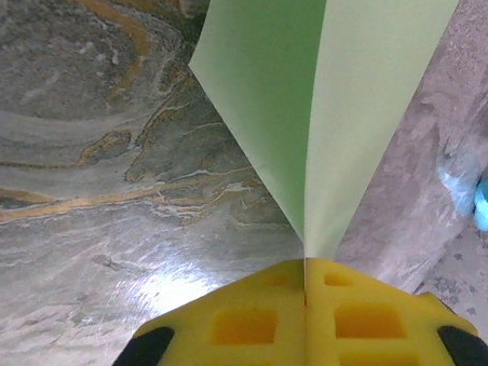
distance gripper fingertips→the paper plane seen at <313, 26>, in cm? About 6 centimetres from the paper plane seen at <313, 26>.
